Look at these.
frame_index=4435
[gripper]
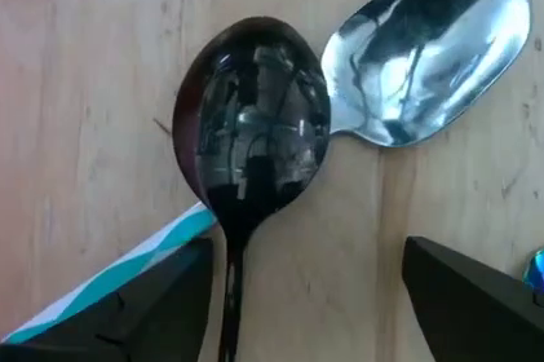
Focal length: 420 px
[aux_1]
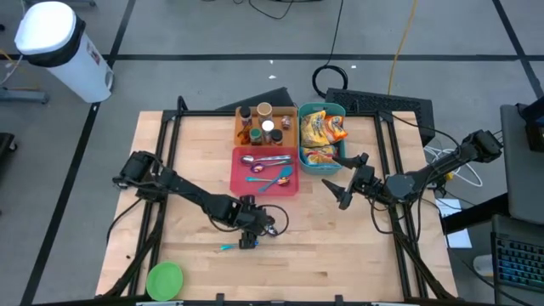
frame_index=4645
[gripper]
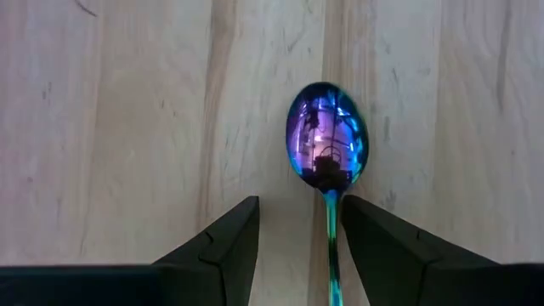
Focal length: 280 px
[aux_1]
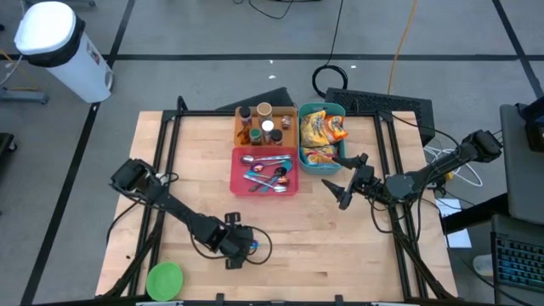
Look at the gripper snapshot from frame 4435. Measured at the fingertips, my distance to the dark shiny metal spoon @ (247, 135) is 0.041m.
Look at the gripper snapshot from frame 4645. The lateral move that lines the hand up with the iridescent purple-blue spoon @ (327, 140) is 0.008m right.
